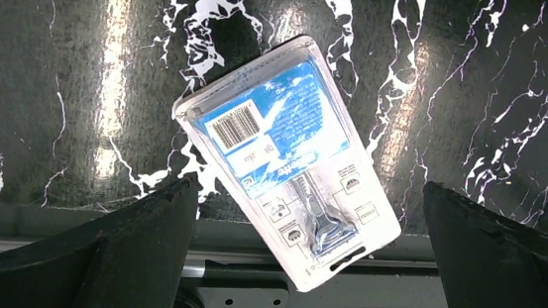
Fingertips to the blister card located at column 273, row 123: how far (inches)? Format: JSON Answer: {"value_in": 4.4}
